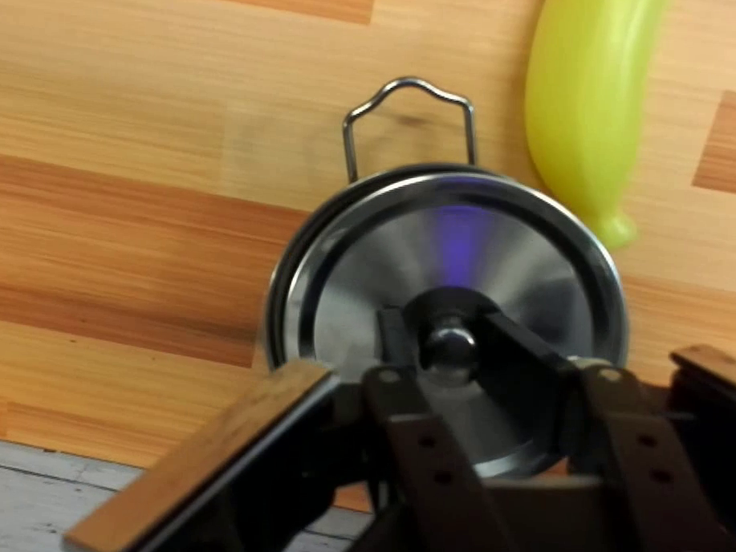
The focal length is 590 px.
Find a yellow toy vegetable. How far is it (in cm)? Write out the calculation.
Position in the image: (597, 29)
Edge pixels: (525, 106), (641, 122)
Apparent span = sqrt((641 - 525)**2 + (122 - 106)**2) = 117 px
Real span ~ 3.2 cm
Distance from the camera = focal length * real span / apparent span = 590 * 3.2 / 117 = 16.1 cm
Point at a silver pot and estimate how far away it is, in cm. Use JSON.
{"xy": [437, 225], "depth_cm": 16.7}
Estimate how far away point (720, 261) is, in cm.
20.2
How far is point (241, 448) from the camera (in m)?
0.10
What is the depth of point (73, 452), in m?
0.24
